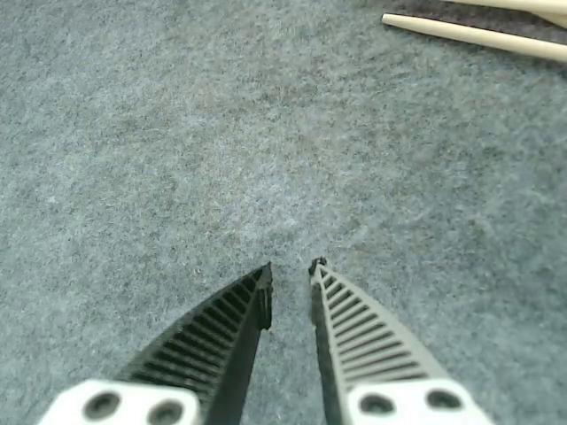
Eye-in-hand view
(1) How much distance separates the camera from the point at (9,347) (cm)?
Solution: 19.7 cm
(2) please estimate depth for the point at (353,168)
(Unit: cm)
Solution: 16.8 cm
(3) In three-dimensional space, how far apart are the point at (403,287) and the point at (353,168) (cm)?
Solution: 5.2 cm
